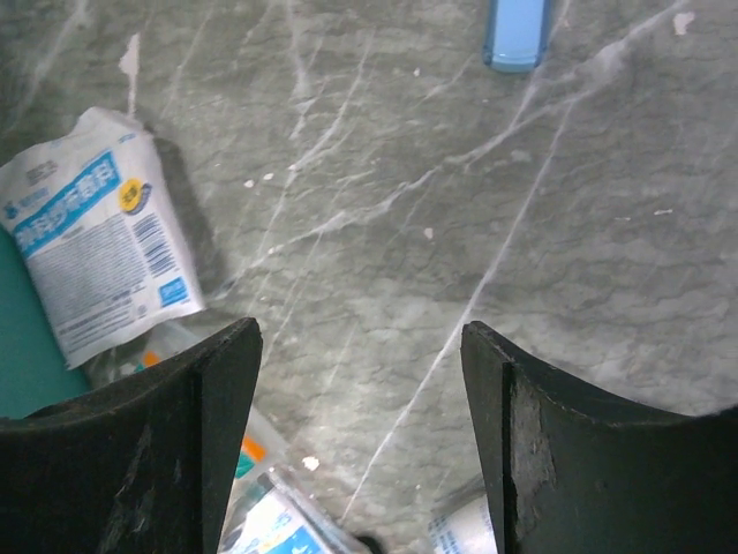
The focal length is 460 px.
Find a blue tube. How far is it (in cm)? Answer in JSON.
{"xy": [519, 23], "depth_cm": 19.1}
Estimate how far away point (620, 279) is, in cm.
20.4
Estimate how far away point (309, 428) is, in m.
0.231
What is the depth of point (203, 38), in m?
0.226
